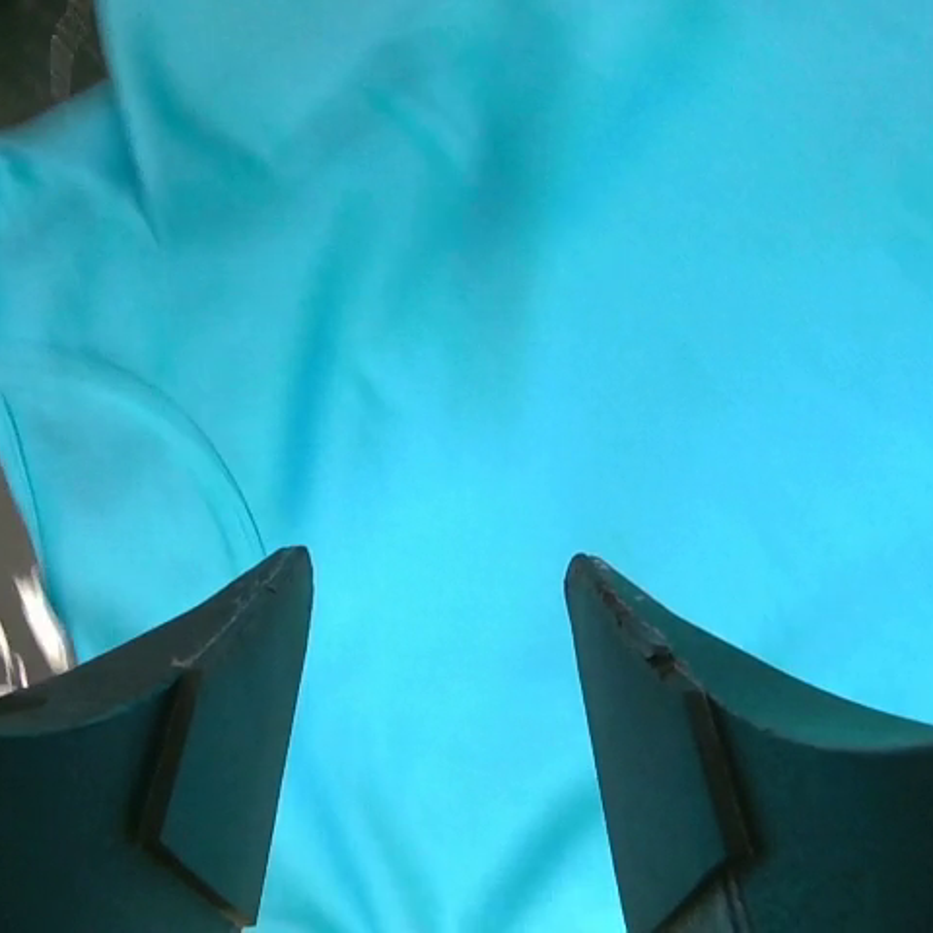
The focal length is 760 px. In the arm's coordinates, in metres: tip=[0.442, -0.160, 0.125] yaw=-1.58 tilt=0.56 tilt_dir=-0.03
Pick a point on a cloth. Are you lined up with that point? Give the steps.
Cloth: pixel (457, 296)
Where the gripper would land: (439, 427)
Error right in the image ≈ 0.006 m
Error up in the image ≈ 0.044 m
Image right, in the arm's axes = (cos(yaw), sin(yaw)) = (cos(-1.58), sin(-1.58)) = (-0.009, -1.000)
Image up, in the arm's axes = (-sin(yaw), cos(yaw)) = (1.000, -0.009)
Move = error right × image right + error up × image up = 0.006 × (-0.009, -1.000) + 0.044 × (1.000, -0.009) = (0.044, -0.006) m
Goal = tip + move = (0.442, -0.160) + (0.044, -0.006) = (0.486, -0.166) m
Length of the move = √(0.044² + (-0.006)²) = 0.044 m
Lined up (within 0.02 m)? 0.044 ≥ 0.02, so no
